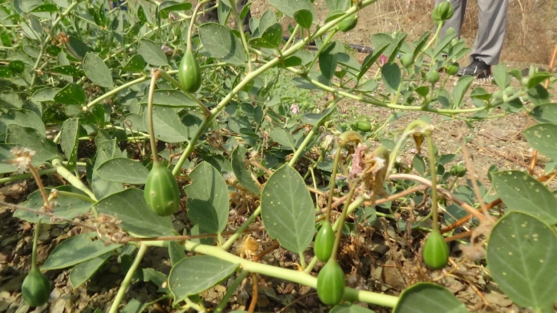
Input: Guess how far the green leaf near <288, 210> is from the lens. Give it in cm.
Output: Maybe 28 cm.
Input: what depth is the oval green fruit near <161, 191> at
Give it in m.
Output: The oval green fruit near <161, 191> sits about 0.27 m away.
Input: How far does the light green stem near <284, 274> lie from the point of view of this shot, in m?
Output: Roughly 0.27 m.
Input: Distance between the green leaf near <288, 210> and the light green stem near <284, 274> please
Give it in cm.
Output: Best guess: 4 cm.
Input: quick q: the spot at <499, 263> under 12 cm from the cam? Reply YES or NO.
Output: NO
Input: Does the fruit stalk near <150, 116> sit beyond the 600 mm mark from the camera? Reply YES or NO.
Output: NO
